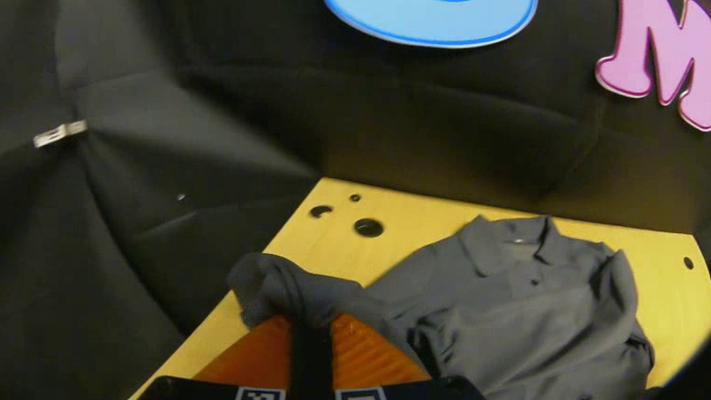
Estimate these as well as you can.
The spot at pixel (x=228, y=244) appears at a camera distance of 25.2 inches.
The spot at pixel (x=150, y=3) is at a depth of 12.6 inches.
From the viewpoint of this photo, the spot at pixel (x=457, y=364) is 10.6 inches away.
